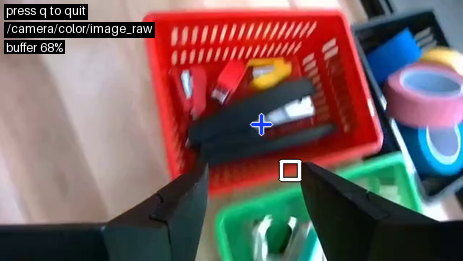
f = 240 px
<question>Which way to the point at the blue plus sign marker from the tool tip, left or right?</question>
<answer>That's right.</answer>
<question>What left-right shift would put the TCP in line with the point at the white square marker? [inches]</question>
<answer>Roughly 1.0in to the right for the point at the white square marker.</answer>
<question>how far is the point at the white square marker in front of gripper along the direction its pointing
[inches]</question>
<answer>Approximately 1.5in.</answer>
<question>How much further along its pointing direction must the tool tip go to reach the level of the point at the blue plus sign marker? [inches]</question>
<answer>I'd say 3.2in.</answer>
